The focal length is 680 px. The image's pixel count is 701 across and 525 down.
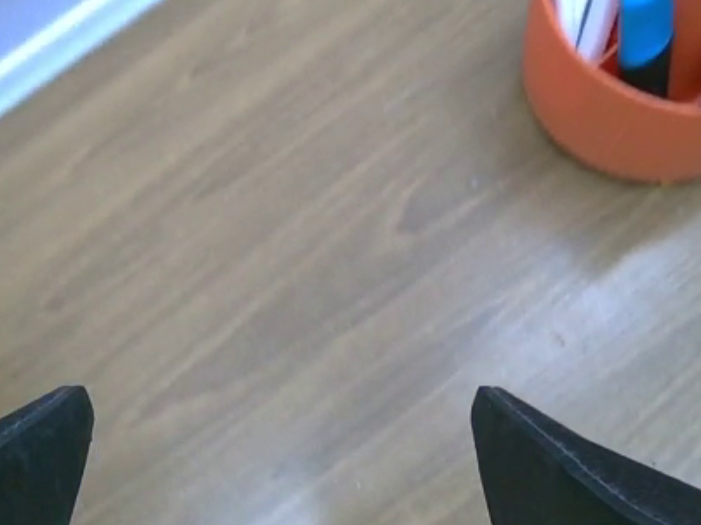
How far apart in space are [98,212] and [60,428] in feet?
1.057

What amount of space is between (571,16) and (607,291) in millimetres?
144

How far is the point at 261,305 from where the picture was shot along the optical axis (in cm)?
39.7

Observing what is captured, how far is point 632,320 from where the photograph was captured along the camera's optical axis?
376 mm

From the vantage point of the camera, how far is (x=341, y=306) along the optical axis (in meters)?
0.392

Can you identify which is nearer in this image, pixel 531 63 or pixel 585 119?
pixel 585 119

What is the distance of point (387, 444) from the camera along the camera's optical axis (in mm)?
365

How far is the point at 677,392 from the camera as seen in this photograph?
0.362 meters

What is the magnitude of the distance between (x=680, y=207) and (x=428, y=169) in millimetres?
142

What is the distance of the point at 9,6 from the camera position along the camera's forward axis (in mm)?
446

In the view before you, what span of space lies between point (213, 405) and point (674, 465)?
0.247 m

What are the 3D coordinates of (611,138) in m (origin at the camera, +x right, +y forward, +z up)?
(0.129, 0.351, 0.061)

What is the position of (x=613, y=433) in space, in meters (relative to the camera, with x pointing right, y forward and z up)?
(0.137, 0.358, -0.090)

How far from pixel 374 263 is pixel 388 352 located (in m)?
0.053

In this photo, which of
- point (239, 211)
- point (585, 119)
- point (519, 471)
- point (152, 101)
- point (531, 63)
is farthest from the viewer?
point (152, 101)

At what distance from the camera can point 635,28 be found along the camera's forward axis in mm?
301

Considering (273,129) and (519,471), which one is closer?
(519,471)

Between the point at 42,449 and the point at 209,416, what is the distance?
0.872ft

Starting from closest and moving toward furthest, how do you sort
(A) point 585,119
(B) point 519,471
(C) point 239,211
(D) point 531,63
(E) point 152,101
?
(B) point 519,471 < (A) point 585,119 < (D) point 531,63 < (C) point 239,211 < (E) point 152,101

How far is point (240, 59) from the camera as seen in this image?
0.452m

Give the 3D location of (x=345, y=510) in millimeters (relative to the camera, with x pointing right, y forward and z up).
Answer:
(-3, 356, -133)

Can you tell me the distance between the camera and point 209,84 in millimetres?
449
